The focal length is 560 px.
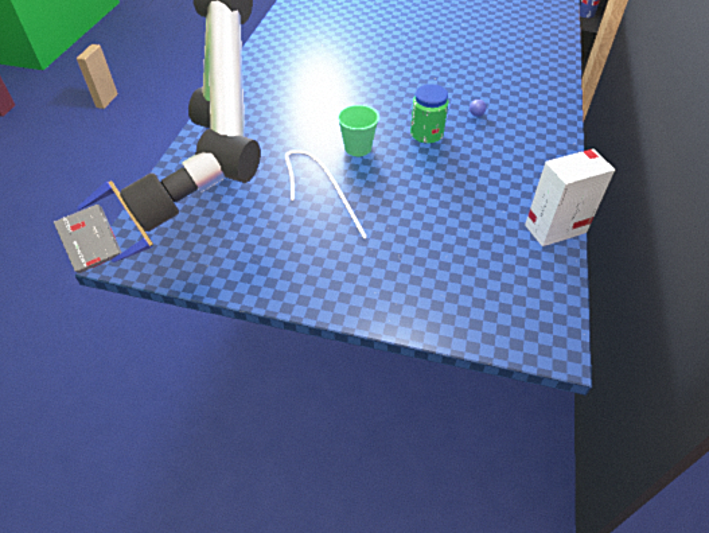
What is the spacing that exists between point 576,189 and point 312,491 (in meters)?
0.981

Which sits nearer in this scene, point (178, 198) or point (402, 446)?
point (178, 198)

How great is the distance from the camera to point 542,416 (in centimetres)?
156.0

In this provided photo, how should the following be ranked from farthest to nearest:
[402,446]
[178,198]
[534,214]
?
1. [402,446]
2. [534,214]
3. [178,198]

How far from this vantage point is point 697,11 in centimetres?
116.8

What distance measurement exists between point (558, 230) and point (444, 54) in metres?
0.657

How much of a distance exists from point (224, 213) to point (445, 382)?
34.36 inches

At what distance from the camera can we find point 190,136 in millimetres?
1207

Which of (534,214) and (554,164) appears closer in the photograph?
(554,164)

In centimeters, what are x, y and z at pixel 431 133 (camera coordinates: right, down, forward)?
(15.9, -27.6, 116.4)

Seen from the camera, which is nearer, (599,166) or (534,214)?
(599,166)

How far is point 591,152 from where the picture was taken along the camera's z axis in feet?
3.071

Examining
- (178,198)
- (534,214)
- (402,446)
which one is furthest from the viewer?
(402,446)

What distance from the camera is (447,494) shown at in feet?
4.693

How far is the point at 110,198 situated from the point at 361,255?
146.8 cm

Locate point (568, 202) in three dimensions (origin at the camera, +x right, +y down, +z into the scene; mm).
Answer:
(353, -106, 931)

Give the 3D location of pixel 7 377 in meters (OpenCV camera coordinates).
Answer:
(-1.004, 0.320, 1.632)

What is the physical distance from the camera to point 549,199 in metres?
0.943

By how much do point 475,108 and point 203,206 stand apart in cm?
61.9

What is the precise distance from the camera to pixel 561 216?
3.129 feet

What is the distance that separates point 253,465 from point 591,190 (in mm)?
1062

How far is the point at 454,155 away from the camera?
1166 mm

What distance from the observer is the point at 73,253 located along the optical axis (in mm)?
851
